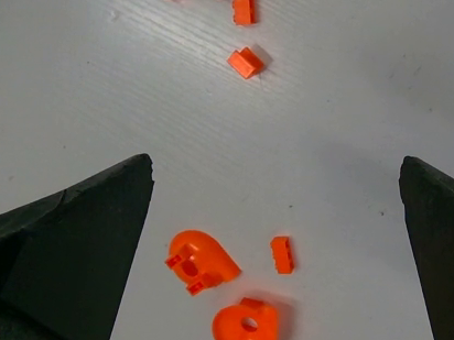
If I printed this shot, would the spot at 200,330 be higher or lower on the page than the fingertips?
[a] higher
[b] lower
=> [b] lower
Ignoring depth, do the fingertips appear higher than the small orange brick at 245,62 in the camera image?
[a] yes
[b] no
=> [b] no
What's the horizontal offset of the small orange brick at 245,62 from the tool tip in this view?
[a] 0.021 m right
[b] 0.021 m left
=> [b] 0.021 m left
